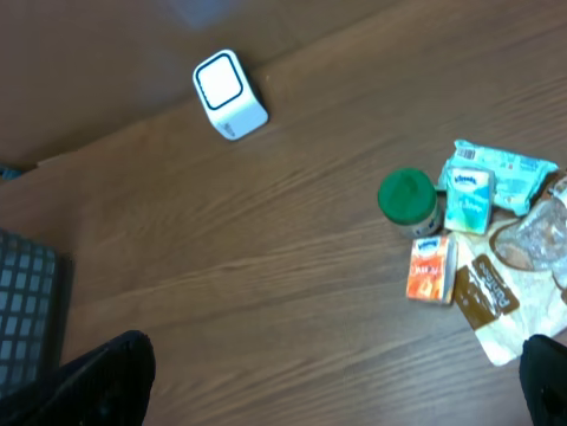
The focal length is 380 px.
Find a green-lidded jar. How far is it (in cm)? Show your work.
Location: (406, 195)
Edges: (398, 171), (420, 237)
Apparent size = √((420 − 398)² + (237 − 171)²) = 70 px
Physical size ≈ 8.5 cm
Depth = focal length × physical size / apparent size = 380 × 8.5 / 70 = 46.1 cm
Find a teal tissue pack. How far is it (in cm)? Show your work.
Location: (469, 181)
Edges: (467, 230), (471, 168)
Apparent size = √((471 − 467)² + (230 − 168)²) = 62 px
Physical size ≈ 7.4 cm
Depth = focal length × physical size / apparent size = 380 × 7.4 / 62 = 45.4 cm
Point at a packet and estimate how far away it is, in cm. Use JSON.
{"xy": [553, 260], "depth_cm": 41.6}
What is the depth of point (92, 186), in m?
0.808
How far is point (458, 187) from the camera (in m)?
0.450
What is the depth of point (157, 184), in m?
0.729
